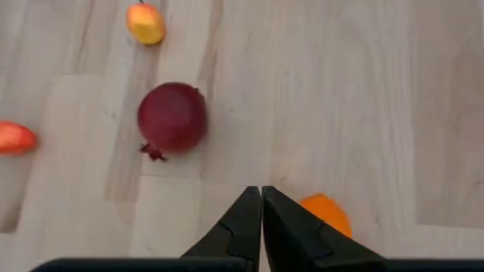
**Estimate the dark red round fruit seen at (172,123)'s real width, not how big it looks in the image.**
My estimate is 0.043 m.

